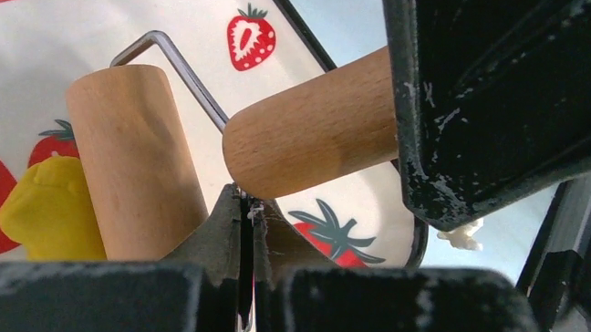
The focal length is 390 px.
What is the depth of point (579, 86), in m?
0.06
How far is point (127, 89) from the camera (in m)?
0.14
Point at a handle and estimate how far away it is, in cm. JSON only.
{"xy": [315, 133], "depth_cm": 9.8}
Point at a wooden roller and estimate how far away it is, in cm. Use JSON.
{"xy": [129, 135], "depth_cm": 13.5}
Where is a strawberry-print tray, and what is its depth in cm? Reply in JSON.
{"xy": [5, 7], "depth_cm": 18.4}
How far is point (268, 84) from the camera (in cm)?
23.1
